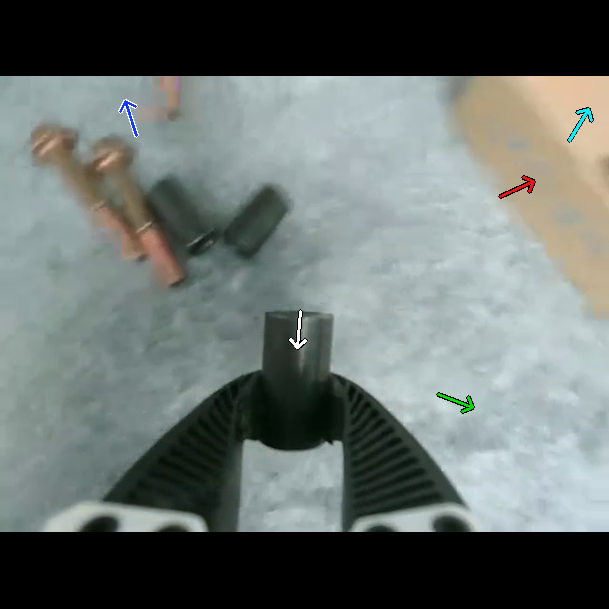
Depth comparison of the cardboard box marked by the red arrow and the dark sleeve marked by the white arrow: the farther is the cardboard box.
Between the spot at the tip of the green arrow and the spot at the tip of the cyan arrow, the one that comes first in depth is the spot at the tip of the green arrow.
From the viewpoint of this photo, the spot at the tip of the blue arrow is 22cm away.
